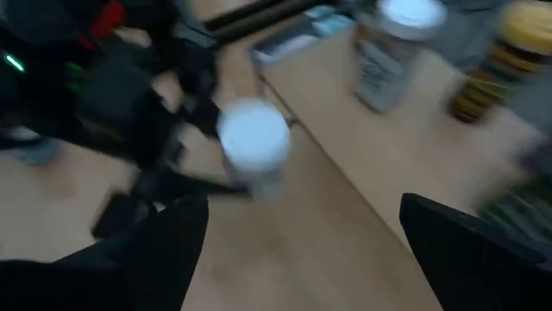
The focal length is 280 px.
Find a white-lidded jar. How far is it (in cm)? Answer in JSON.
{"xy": [409, 20], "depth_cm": 22.0}
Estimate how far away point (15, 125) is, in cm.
19.7
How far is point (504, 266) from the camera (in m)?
0.063
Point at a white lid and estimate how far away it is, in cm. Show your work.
Location: (252, 126)
Endpoints: (222, 145), (286, 124)
Apparent span = sqrt((286 - 222)^2 + (145 - 124)^2) = 67 px
Physical span ≈ 4.3 cm
Distance from the camera = focal length * physical span / apparent span = 280 * 4.3 / 67 = 18.0 cm
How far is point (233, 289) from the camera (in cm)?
36.1
